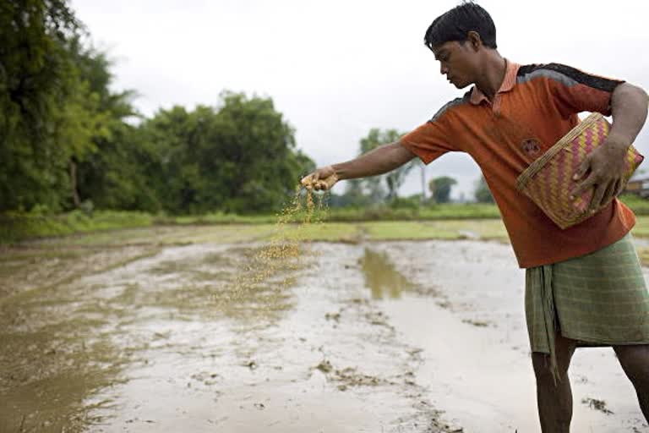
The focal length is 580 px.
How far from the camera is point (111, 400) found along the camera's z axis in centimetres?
310

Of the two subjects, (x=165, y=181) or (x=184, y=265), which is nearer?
(x=184, y=265)

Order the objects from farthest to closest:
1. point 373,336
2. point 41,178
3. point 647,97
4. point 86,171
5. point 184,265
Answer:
1. point 86,171
2. point 41,178
3. point 184,265
4. point 373,336
5. point 647,97

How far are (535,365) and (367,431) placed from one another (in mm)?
913

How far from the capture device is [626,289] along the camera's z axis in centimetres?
180

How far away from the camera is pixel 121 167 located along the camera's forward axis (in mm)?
34156

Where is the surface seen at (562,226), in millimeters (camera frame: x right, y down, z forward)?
(738, 30, 1796)

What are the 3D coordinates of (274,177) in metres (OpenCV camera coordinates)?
(-3.71, -2.90, 42.78)

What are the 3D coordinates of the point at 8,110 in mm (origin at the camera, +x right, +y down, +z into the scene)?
(-6560, -2204, 12039)

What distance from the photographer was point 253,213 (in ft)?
135

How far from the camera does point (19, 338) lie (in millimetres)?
4684

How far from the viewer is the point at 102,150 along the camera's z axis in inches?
1268

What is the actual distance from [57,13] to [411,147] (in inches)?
366

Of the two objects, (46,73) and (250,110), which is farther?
(250,110)

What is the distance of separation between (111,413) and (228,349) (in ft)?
4.37

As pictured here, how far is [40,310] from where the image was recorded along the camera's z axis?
19.8 feet

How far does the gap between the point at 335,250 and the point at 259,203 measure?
28.2 m

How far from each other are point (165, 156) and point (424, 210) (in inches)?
756

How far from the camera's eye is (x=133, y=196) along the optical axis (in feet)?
123

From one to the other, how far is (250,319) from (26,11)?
23.5ft

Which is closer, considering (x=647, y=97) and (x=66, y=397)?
(x=647, y=97)

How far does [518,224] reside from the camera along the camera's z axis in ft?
6.48

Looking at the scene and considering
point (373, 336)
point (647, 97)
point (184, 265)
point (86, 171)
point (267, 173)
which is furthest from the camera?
point (267, 173)
